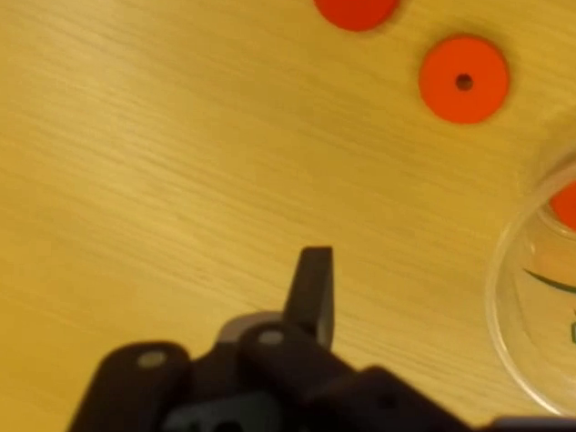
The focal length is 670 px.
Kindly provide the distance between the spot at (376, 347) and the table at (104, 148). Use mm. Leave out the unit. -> 164
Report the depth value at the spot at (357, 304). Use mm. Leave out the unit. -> 331
